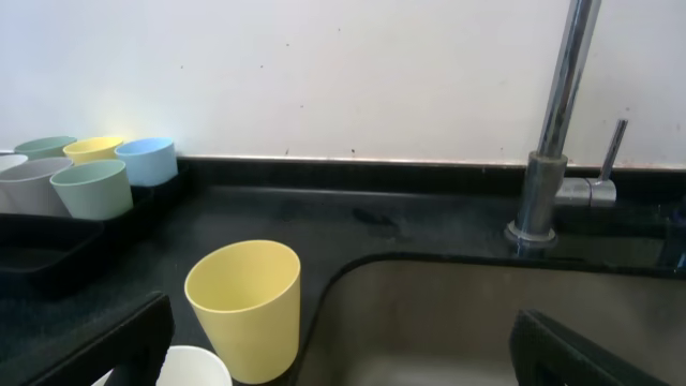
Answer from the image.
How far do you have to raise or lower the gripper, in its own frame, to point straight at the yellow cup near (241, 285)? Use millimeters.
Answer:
116 millimeters down.
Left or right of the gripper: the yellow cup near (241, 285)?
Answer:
Left.
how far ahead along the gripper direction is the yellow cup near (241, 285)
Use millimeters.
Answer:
Approximately 139 millimeters.
